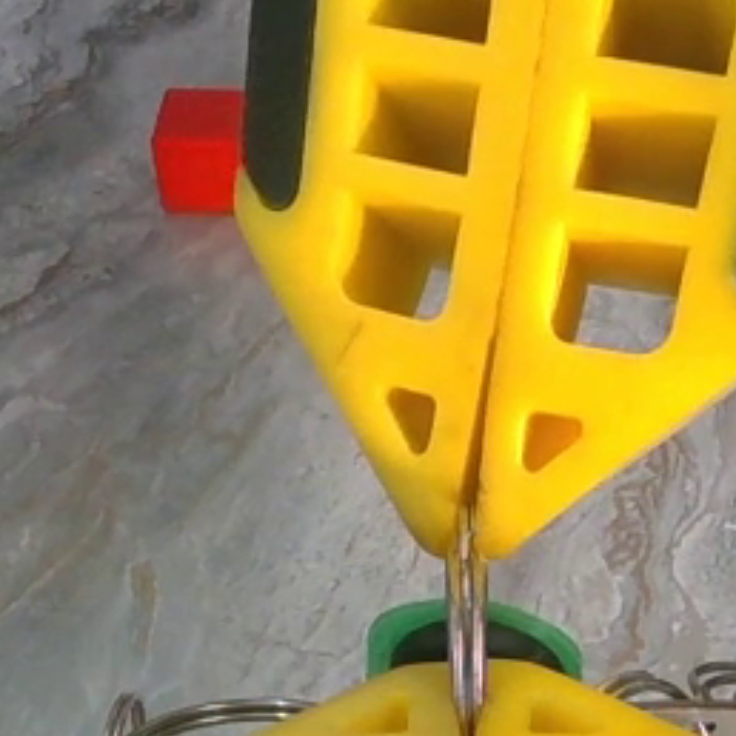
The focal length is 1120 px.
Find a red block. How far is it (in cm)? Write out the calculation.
Position in the image: (198, 152)
Opposite edges: (198, 89), (198, 215)
Size in the image = 215 - 89 = 126 px
Real size ~ 4.0 cm
Distance from the camera = focal length * real size / size in the image = 1120 * 4.0 / 126 = 35.6 cm
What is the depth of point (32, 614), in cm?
26.2
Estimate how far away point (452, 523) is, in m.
0.100
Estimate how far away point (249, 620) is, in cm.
26.4
